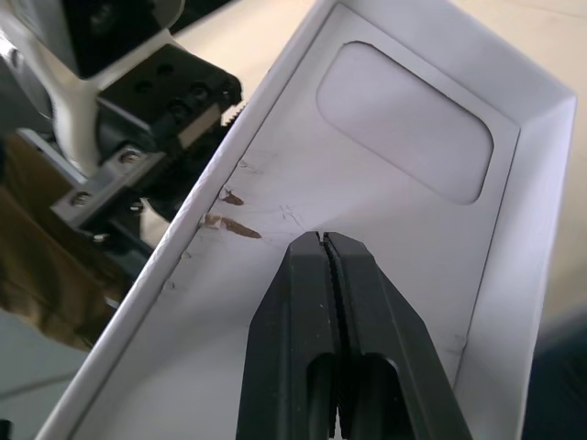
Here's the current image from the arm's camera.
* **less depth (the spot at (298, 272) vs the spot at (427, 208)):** the spot at (298, 272)
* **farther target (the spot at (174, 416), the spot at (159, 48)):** the spot at (159, 48)
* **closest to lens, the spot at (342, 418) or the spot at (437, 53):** the spot at (342, 418)
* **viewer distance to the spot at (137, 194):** 11.9 cm
